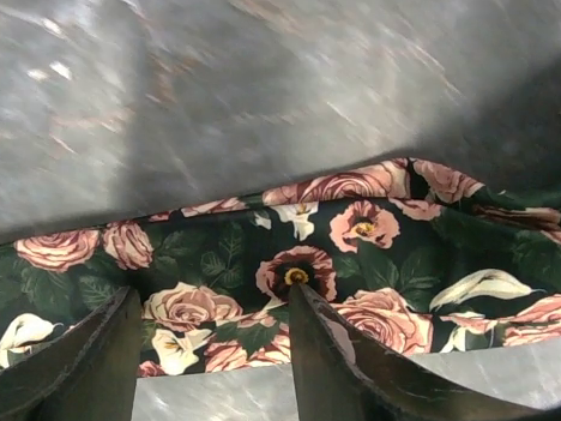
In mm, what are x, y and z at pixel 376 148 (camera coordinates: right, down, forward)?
(24, -16, 138)

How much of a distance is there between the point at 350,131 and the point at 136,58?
0.057 metres

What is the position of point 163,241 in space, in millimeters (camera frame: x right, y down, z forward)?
(-31, 8, 134)

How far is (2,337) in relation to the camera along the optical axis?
0.139 meters

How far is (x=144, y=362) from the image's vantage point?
146 mm

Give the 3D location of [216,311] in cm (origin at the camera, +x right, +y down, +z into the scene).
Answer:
(-1.8, 2.8, 14.1)

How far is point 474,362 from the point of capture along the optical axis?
6.63 inches

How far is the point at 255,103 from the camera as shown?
13.1 cm

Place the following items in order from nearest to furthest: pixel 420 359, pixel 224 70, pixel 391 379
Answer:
pixel 391 379 < pixel 224 70 < pixel 420 359

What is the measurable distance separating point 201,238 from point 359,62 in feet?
0.191

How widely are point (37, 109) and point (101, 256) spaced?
0.041 meters

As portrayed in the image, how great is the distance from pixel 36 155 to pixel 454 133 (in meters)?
0.109

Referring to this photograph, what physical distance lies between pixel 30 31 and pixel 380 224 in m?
0.098

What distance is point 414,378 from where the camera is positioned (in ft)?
0.274

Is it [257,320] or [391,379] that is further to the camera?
[257,320]

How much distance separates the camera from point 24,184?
13.3 cm

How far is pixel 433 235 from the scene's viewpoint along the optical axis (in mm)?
135

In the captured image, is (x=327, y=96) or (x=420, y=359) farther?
(x=420, y=359)

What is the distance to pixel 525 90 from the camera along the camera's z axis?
136mm

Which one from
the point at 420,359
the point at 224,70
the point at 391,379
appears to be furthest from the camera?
the point at 420,359

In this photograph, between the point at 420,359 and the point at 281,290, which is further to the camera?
the point at 420,359

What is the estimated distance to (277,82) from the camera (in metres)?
0.129
